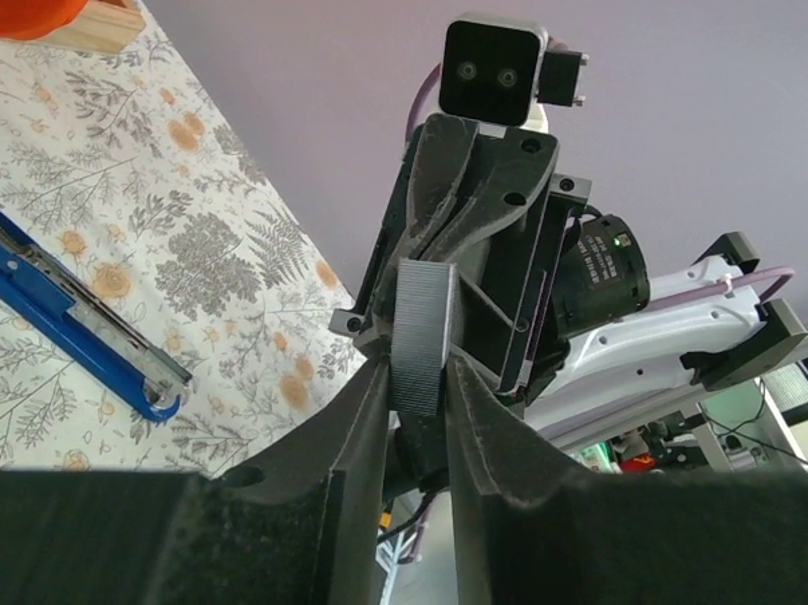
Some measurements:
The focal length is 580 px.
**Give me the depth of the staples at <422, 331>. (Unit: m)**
Roughly 0.134 m from the viewpoint.

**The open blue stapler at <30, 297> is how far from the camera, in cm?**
The camera is 36.7 cm from the open blue stapler at <30, 297>.

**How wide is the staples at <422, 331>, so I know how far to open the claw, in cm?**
roughly 1.4 cm

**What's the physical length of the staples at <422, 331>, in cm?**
Approximately 3.6 cm.

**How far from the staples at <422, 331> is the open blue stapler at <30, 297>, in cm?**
My estimate is 34.5 cm.

